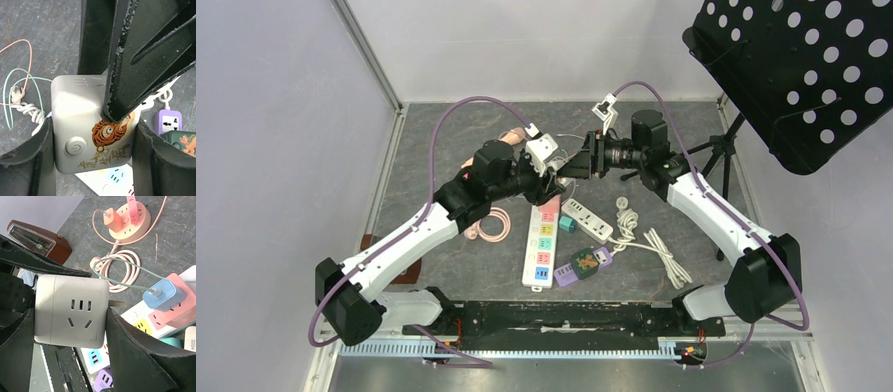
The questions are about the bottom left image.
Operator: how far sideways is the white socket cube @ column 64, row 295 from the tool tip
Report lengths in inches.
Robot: left: 0.2 inches
